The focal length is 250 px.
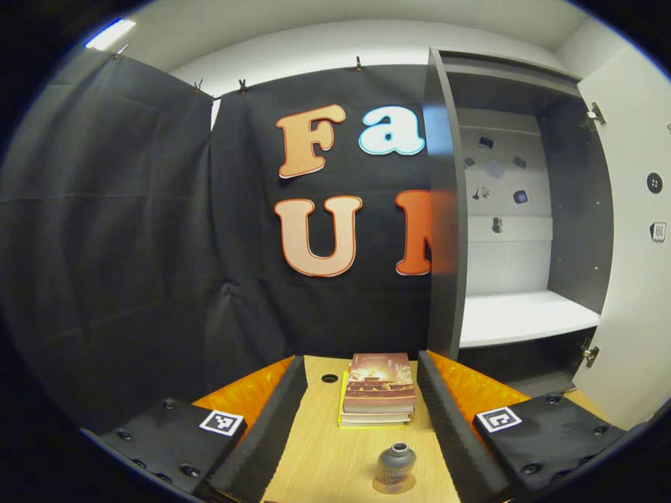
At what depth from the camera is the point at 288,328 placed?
1.039m

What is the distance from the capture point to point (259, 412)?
0.273 feet

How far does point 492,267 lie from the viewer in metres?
0.596

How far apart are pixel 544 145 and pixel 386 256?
0.712 m

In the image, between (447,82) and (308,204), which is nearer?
(447,82)

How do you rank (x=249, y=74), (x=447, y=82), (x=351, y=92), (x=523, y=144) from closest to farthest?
(x=447, y=82), (x=523, y=144), (x=351, y=92), (x=249, y=74)

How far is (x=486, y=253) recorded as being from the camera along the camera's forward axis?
1.954 feet

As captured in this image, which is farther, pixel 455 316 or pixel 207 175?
pixel 207 175

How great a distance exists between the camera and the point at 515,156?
0.545 metres

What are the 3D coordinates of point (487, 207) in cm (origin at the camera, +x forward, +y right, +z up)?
(59.2, 42.2, 14.0)

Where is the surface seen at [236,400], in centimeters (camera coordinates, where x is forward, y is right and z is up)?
(9.0, -4.8, -7.9)

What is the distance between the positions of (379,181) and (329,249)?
1.117 ft

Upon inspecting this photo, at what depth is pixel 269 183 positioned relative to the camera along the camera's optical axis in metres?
0.958

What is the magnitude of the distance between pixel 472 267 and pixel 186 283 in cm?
94.7

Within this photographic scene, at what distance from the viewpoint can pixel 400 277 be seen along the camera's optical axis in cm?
86.9

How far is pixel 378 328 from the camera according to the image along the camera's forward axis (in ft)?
2.992

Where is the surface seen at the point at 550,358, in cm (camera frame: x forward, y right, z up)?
(43.7, 59.2, -35.8)

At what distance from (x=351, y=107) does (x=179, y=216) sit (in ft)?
2.711

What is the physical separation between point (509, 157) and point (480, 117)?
0.171 meters

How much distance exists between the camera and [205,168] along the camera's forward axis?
932 millimetres

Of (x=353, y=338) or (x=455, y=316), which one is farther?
(x=353, y=338)

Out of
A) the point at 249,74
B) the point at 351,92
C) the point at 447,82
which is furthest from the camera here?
the point at 249,74

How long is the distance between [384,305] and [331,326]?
0.245 m
